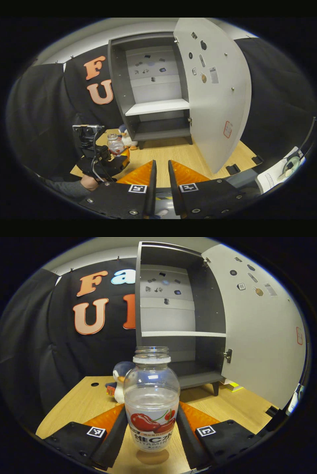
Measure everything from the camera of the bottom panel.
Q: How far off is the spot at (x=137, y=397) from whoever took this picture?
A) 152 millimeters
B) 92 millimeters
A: B
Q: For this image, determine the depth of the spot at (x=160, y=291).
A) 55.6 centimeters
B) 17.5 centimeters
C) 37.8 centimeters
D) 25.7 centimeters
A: A
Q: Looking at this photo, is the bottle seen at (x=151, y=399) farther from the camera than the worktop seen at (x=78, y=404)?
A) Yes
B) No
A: B
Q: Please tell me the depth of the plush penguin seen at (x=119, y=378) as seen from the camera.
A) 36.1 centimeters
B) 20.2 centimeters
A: A
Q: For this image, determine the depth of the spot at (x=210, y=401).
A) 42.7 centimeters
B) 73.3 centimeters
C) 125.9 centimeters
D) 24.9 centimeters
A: A
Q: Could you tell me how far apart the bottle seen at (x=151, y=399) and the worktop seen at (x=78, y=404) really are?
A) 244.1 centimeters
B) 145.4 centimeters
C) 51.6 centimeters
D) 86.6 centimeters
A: C
